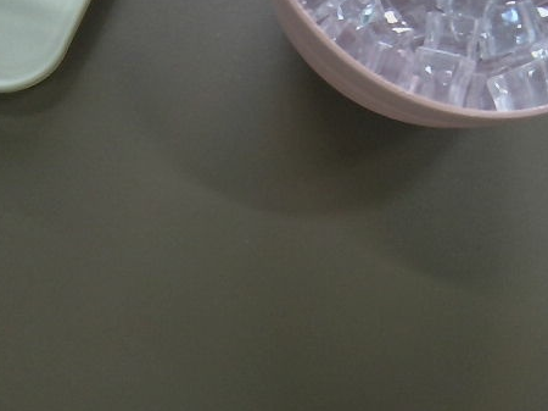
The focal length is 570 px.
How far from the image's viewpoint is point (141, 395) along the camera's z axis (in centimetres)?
28.5

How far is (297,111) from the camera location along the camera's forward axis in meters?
0.328

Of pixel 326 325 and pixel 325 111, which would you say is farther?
pixel 325 111

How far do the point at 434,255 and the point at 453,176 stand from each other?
0.050m

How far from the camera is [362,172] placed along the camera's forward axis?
0.327 metres

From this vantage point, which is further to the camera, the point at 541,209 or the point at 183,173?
the point at 541,209

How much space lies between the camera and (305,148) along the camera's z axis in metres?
0.325

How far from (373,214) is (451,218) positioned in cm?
4.8

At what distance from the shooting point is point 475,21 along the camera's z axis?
11.30 inches

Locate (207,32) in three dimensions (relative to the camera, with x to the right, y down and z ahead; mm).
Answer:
(-38, -99, 332)

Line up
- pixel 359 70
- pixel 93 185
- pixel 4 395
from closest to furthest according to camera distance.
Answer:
pixel 359 70, pixel 4 395, pixel 93 185

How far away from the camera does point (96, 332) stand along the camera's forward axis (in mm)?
288

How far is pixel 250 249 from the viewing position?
30.9 cm

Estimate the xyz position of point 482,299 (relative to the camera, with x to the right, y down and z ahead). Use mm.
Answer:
(121, 54, 322)

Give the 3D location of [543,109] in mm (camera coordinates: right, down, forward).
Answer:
(116, -41, 241)

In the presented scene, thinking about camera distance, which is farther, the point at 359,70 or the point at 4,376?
the point at 4,376

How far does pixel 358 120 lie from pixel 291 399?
162 mm

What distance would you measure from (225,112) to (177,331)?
0.404 feet

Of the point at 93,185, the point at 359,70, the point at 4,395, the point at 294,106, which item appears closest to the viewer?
the point at 359,70

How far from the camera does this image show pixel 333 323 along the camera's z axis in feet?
1.007

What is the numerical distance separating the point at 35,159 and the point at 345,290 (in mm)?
180

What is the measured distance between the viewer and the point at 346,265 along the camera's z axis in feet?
1.032

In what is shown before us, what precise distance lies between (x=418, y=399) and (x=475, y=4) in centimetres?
21.1
